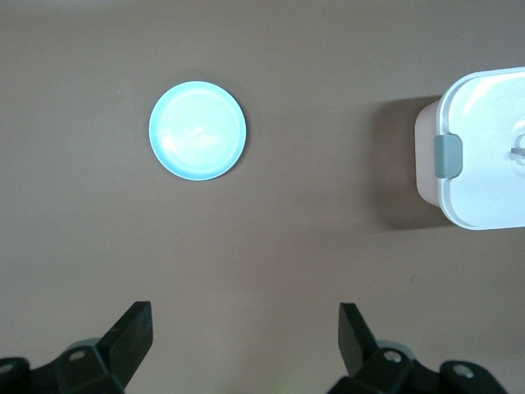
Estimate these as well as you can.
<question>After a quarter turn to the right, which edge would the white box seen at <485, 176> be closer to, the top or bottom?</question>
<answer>bottom</answer>
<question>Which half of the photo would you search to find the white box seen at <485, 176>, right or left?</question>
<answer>right</answer>
